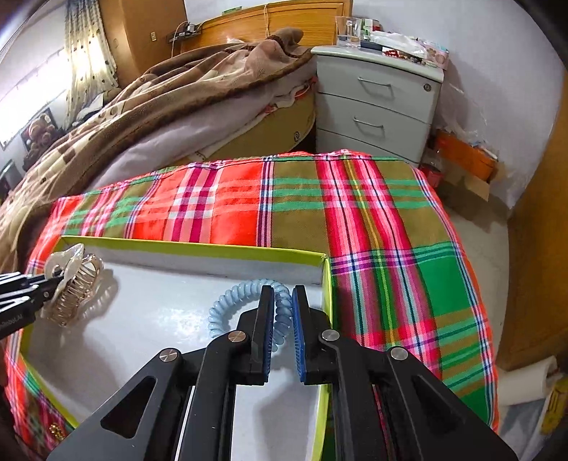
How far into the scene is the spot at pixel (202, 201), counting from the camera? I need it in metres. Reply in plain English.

From the lens, the spot at pixel (202, 201) is about 0.191 m away.

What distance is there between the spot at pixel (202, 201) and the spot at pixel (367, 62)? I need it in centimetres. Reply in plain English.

Straight-line distance, the spot at pixel (202, 201) to the spot at pixel (367, 62): 61.5 cm.

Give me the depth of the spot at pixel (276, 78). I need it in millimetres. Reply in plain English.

The spot at pixel (276, 78) sits 495 mm from the camera.

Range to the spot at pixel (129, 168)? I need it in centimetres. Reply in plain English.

The estimated depth of the spot at pixel (129, 168) from the camera is 37.8 cm.

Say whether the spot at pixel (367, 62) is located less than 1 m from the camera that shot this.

Yes

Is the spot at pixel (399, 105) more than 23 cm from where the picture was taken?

Yes

